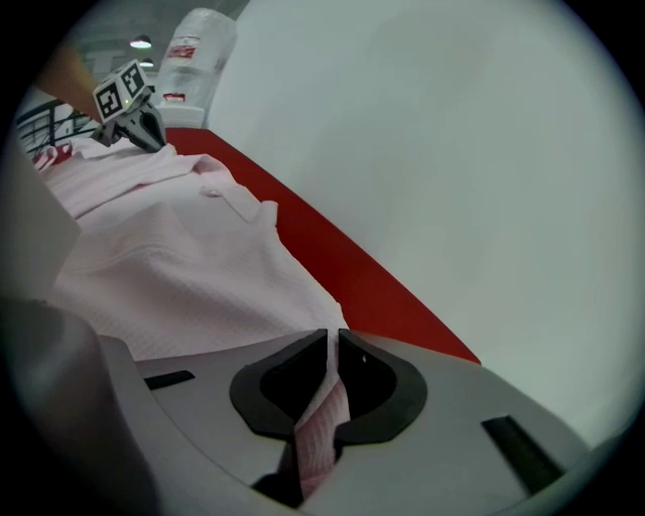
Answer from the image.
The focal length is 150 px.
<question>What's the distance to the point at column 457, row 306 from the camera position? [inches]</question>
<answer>~7.7 in</answer>
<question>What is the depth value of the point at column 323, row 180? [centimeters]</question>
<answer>~26.6 cm</answer>
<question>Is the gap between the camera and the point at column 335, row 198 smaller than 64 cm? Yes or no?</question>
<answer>Yes</answer>
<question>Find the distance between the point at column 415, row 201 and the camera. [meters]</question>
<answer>~0.195 m</answer>
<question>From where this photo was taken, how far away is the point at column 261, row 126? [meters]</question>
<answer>~0.305 m</answer>
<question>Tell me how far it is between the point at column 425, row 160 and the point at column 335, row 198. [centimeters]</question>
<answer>~15.7 cm</answer>
